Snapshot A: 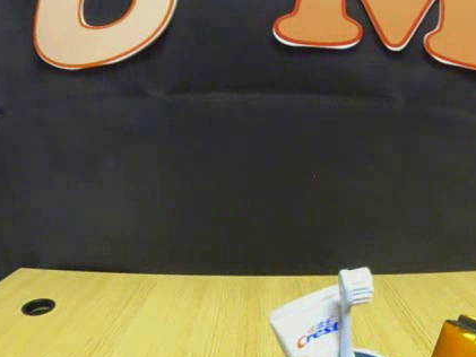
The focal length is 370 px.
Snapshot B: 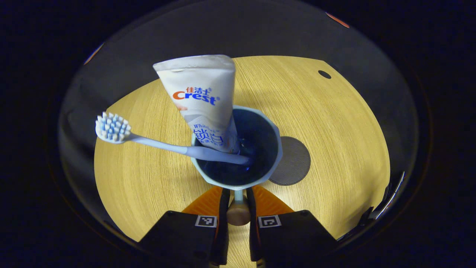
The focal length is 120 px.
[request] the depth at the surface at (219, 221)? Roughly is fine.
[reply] 7 centimeters
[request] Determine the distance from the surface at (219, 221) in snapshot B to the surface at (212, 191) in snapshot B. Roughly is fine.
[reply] 5 centimeters
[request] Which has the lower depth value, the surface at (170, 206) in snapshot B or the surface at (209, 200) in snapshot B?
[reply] the surface at (209, 200) in snapshot B
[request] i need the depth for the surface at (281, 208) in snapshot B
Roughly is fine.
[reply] 8 centimeters
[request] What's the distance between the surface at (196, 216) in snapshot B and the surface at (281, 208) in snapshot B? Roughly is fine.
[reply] 7 centimeters
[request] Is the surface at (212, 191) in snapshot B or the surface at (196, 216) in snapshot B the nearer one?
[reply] the surface at (196, 216) in snapshot B
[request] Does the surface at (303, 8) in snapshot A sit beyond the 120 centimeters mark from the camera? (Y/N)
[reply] N
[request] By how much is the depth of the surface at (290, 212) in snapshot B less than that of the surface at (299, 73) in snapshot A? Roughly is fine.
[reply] 43 centimeters
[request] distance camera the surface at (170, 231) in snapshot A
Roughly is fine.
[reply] 57 centimeters
